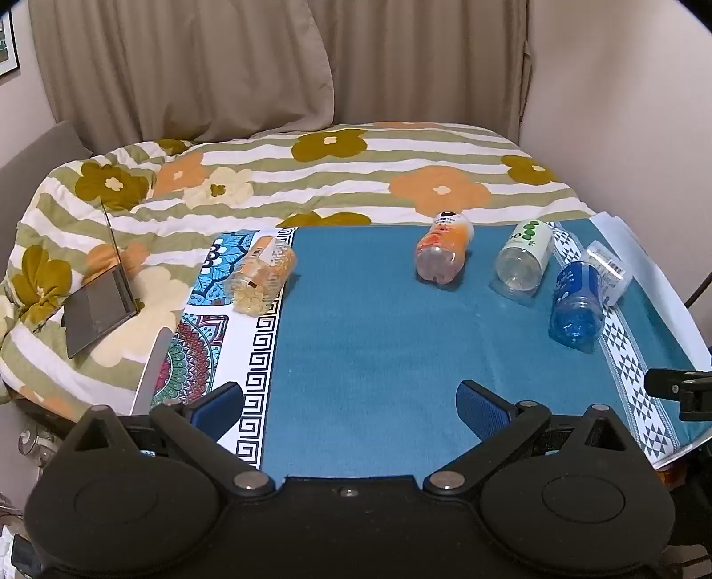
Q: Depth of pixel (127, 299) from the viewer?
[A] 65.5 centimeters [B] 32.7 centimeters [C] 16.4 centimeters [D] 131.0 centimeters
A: A
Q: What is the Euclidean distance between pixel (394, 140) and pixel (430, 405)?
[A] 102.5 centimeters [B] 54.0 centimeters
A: A
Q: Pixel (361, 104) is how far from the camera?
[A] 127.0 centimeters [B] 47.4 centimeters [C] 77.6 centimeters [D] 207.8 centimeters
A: A
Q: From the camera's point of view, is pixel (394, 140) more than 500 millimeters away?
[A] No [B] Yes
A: B
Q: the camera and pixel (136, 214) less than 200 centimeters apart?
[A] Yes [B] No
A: A
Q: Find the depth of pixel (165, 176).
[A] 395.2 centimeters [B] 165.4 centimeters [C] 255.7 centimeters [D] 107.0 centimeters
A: D
